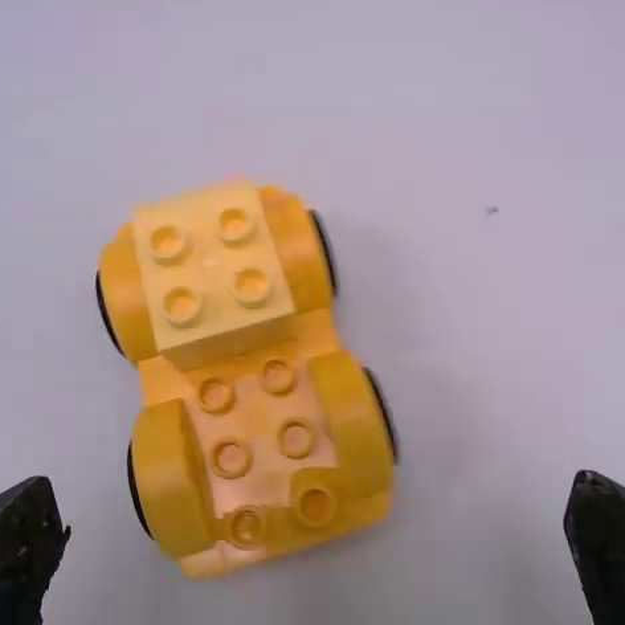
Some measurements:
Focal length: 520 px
Q: How far forward until the jaws are level with the wheel at (371, 379)? No need to be exact. Spell it out.
A: Forty-one millimetres
Q: Left of the end effector or right of it, where's the wheel at (371, 379)?
A: Right
